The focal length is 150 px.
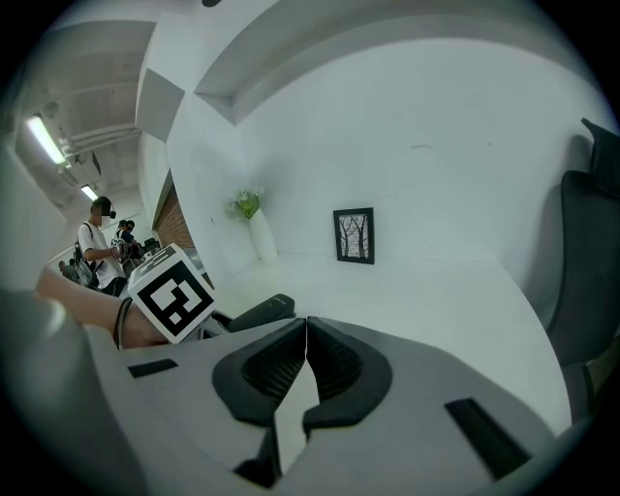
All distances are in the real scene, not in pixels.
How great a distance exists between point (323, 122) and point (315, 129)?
0.028 meters

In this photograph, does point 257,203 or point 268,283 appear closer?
point 268,283

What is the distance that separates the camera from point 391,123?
25.2 cm

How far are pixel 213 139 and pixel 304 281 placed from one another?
58.7 centimetres

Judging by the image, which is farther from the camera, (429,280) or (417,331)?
(429,280)

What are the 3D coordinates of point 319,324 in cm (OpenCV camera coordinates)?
(0.6, 5.2, 8.9)

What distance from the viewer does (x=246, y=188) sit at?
534 mm

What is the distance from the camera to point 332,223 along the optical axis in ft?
1.422

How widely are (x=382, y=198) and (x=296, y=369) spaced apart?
1.243ft

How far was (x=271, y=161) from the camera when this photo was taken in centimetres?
44.9

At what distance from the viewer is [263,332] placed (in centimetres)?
7.8

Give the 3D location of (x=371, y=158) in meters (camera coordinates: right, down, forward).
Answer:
(0.150, -0.212, 0.311)

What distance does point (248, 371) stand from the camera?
48mm

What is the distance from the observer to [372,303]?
271 mm

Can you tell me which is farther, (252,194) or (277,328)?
(252,194)

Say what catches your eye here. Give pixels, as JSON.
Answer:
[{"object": "telephone", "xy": [261, 310]}]

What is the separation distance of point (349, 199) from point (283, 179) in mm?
229

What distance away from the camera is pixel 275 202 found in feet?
1.677
